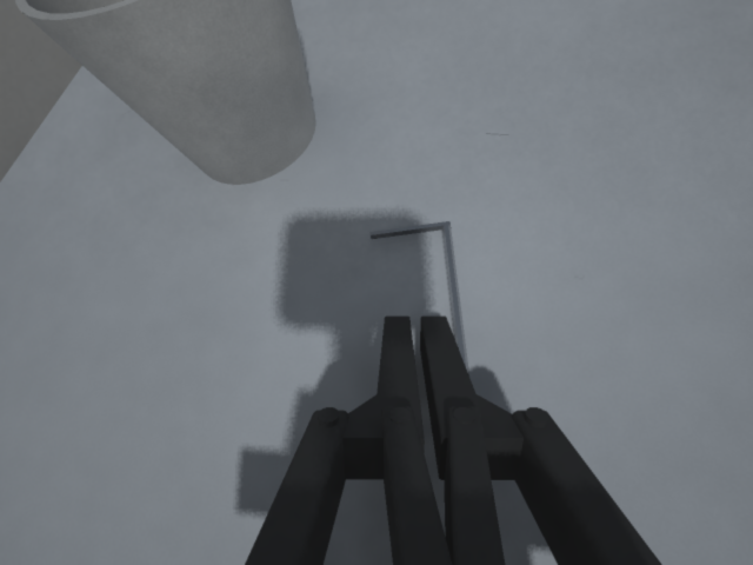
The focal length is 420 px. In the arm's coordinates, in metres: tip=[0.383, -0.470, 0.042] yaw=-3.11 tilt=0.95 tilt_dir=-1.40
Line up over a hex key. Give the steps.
Hex key: pixel (450, 271)
Where the gripper would land if lowered straight down: (417, 340)
Gap right in the image ≈ 0.013 m
Gap up in the image ≈ 0.024 m
Image right, in the arm's axes = (cos(yaw), sin(yaw)) = (cos(-3.11), sin(-3.11)) = (-1.000, -0.032)
Image up, in the arm's axes = (-sin(yaw), cos(yaw)) = (0.032, -1.000)
Move = gap right * image right + gap up * image up = 0.013 * (-1.000, -0.032) + 0.024 * (0.032, -1.000) = (-0.012, -0.024) m
New position = tip + move = (0.383, -0.470) + (-0.012, -0.024) = (0.371, -0.494) m
Distance to move = sqrt((-0.012)^2 + (-0.024)^2) = 0.027 m
Already lined up (within 0.02 m)? 0.027 >= 0.02, so no
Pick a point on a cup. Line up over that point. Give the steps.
Cup: pixel (198, 74)
Where the gripper would land if lowered straight down: (417, 340)
Gap right in the image ≈ -0.062 m
Gap up in the image ≈ 0.076 m
Image right, in the arm's axes = (cos(yaw), sin(yaw)) = (cos(-3.11), sin(-3.11)) = (-1.000, -0.032)
Image up, in the arm's axes = (-sin(yaw), cos(yaw)) = (0.032, -1.000)
Move = gap right * image right + gap up * image up = -0.062 * (-1.000, -0.032) + 0.076 * (0.032, -1.000) = (0.064, -0.074) m
New position = tip + move = (0.383, -0.470) + (0.064, -0.074) = (0.447, -0.544) m
Distance to move = sqrt(0.064^2 + (-0.074)^2) = 0.098 m
Already lined up (within 0.02 m)? 0.098 >= 0.02, so no
